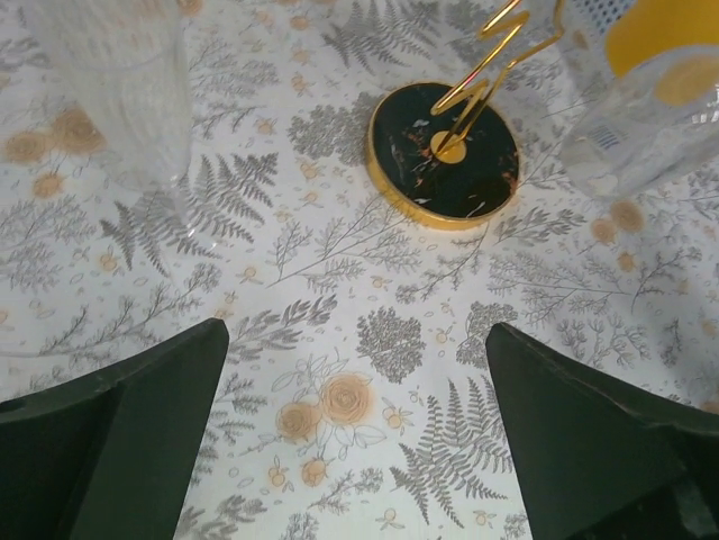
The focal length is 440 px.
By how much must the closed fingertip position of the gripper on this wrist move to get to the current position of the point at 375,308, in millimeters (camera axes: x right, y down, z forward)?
(15, 9, 222)

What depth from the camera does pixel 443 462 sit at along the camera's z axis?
0.344m

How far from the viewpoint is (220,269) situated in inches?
13.90

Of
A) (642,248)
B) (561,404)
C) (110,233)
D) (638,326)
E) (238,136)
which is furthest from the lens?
(642,248)

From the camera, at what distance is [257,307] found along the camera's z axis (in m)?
0.350

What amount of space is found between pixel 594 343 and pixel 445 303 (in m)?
0.152

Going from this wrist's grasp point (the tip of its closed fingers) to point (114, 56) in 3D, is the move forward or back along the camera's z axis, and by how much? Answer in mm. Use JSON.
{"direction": "forward", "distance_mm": 24}

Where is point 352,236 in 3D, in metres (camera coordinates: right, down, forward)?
(-0.009, -0.035, 0.387)

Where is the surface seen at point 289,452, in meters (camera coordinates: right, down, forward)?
(-0.054, 0.131, 0.322)

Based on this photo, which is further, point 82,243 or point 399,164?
point 399,164

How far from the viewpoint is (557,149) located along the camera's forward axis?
18.62 inches

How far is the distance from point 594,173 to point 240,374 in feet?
0.940

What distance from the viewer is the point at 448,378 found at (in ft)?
1.202

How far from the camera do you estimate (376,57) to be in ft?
1.501

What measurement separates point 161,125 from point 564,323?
0.367 meters

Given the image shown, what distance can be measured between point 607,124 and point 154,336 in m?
0.340

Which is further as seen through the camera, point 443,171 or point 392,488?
point 443,171

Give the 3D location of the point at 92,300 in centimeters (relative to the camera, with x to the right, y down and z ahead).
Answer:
(-20.2, 1.9, 32.5)

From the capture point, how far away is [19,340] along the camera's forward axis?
0.307m

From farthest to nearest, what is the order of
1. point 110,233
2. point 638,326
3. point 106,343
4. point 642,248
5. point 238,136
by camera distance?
point 642,248 → point 638,326 → point 238,136 → point 110,233 → point 106,343

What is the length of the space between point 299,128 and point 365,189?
0.085 meters

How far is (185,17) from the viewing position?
422mm

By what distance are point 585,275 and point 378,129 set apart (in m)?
0.248

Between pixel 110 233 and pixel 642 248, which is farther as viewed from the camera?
pixel 642 248

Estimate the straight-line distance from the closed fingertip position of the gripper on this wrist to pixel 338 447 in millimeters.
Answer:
213

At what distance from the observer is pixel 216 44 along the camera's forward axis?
41.9 cm

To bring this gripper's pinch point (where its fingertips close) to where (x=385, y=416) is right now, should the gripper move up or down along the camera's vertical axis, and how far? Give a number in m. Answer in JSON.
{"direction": "down", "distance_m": 0.093}
